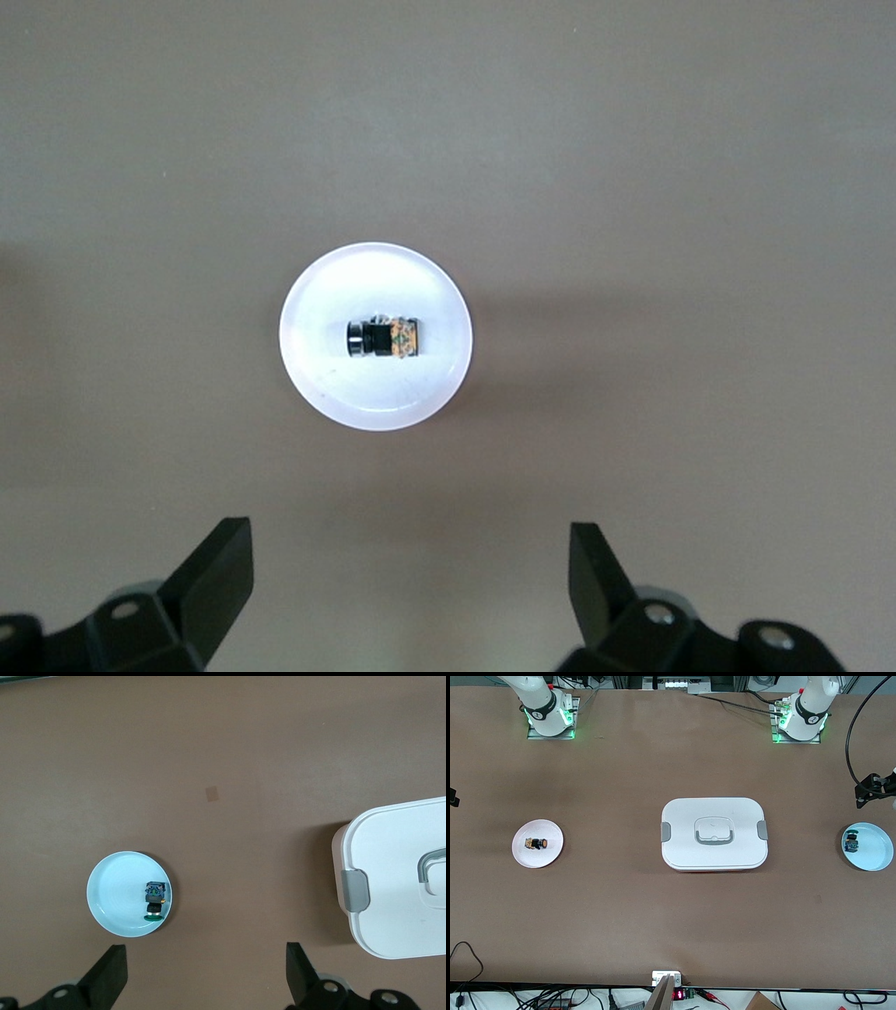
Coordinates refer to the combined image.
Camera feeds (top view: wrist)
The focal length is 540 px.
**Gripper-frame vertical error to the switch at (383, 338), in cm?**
Up 2.0 cm

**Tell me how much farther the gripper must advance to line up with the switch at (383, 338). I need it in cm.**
34.7 cm

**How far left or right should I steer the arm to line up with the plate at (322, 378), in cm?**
Left 11.4 cm

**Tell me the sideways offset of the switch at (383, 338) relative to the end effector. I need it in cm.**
Left 5.0 cm

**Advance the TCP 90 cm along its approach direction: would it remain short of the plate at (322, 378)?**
No

